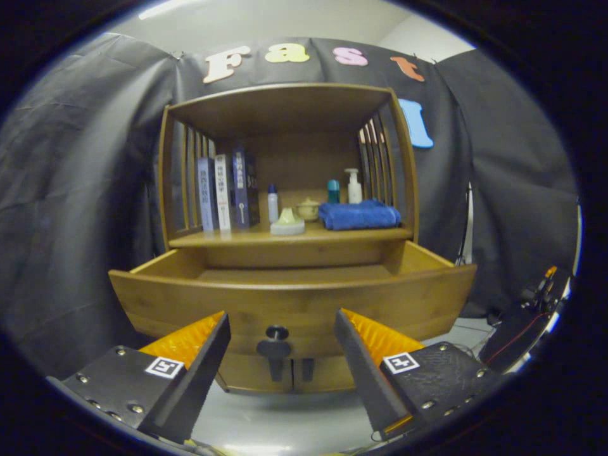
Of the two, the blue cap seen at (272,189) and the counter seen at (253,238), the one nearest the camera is the counter.
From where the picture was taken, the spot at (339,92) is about 38.5 centimetres away.
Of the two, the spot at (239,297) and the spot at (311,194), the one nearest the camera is the spot at (239,297).
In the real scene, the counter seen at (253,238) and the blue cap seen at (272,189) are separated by 28.3 centimetres, point to point.
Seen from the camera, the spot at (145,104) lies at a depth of 55.5 centimetres.
